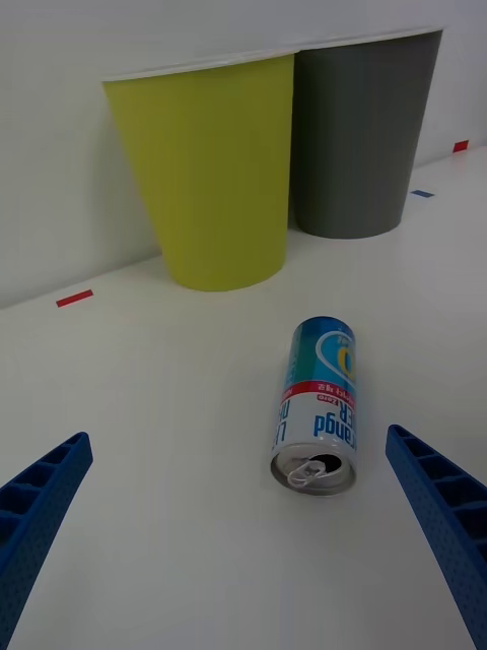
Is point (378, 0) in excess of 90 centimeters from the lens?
Nope.
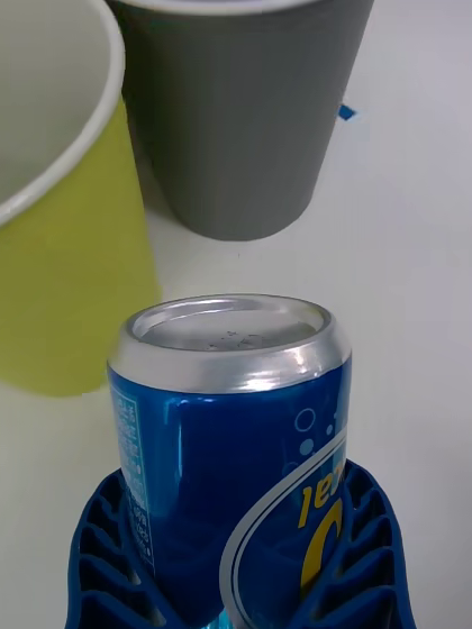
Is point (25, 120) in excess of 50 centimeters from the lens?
Nope.
